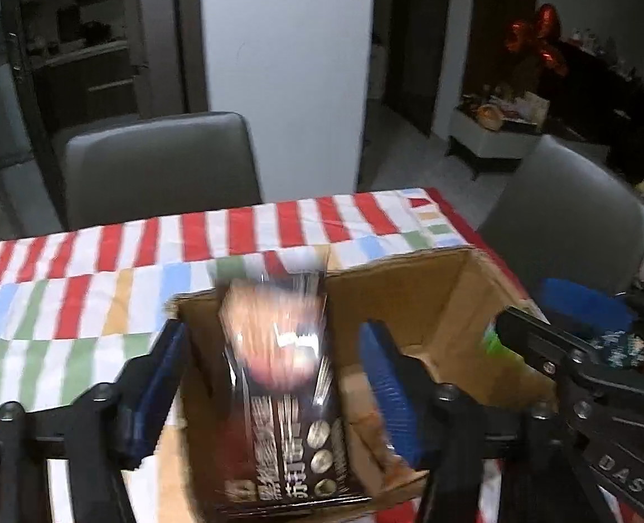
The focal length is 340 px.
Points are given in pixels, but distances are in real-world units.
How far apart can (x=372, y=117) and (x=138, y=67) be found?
2246mm

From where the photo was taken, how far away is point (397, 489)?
0.791 feet

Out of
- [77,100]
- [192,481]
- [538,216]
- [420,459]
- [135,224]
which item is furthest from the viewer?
[77,100]

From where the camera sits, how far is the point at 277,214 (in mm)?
521

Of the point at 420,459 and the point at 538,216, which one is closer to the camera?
the point at 420,459

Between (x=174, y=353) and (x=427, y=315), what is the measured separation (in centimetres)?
25.5

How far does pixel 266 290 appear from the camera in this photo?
20.4 centimetres

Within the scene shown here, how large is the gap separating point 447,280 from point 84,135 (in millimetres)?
639

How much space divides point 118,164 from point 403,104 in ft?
9.71

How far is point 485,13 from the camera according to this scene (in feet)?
5.51

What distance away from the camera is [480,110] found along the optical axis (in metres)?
1.91

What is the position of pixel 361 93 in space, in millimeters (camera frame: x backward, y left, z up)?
(-1209, -169, 640)

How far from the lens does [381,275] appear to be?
240 mm

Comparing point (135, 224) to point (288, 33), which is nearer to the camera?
point (135, 224)

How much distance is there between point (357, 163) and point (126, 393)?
4.740 ft

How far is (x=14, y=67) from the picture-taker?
0.73m

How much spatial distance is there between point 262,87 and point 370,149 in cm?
143.4

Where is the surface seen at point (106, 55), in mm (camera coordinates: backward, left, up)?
(-2179, 1860, 1826)

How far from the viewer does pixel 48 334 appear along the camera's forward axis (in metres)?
0.31

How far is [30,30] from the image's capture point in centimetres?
181.1

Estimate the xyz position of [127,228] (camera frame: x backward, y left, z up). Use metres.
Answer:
(-0.463, 0.297, 0.047)

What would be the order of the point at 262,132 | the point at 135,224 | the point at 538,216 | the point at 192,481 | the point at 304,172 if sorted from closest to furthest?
1. the point at 192,481
2. the point at 135,224
3. the point at 538,216
4. the point at 262,132
5. the point at 304,172

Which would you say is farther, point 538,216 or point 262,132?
point 262,132
